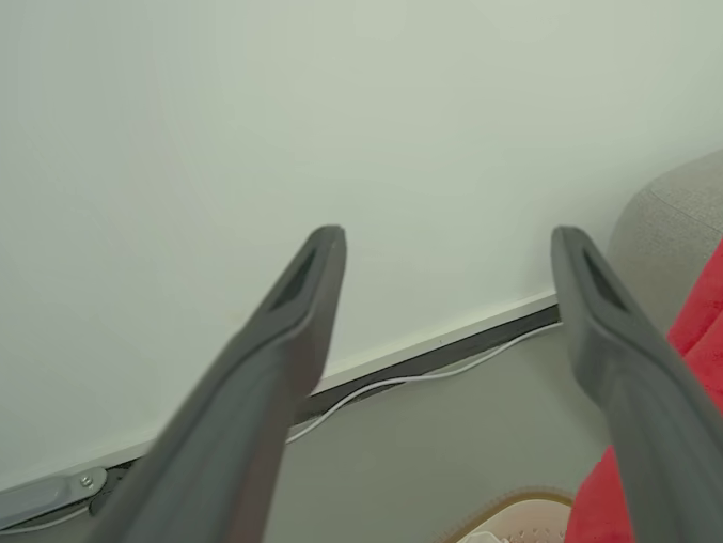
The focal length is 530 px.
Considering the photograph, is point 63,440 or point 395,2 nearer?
point 395,2

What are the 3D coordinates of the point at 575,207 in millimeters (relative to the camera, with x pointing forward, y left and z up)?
(724, -312, 90)

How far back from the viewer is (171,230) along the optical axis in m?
0.572

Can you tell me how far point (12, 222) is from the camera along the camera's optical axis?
52.1cm

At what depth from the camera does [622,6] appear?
1.904ft

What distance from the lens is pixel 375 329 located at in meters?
0.722

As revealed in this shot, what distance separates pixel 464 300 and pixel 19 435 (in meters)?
0.555

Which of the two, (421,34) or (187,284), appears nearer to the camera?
(421,34)

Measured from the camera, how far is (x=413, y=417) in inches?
28.06

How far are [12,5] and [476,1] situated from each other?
43.2 cm

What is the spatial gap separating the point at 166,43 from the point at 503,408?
581mm

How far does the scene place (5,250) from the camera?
0.533m

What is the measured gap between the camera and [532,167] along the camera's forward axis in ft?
2.186

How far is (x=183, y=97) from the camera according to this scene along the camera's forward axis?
508 millimetres

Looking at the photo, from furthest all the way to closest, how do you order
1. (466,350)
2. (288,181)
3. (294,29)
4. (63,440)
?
(466,350), (63,440), (288,181), (294,29)

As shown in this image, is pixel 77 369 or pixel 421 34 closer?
pixel 421 34

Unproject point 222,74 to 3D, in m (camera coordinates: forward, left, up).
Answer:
(0.506, 0.134, 0.191)

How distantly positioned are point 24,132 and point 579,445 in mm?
677

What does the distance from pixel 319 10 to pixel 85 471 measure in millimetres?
588

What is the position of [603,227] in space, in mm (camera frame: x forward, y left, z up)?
(757, -372, 65)

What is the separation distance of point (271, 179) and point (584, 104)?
0.413m

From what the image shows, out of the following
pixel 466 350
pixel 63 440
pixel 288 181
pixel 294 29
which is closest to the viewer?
pixel 294 29

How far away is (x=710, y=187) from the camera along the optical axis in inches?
19.28
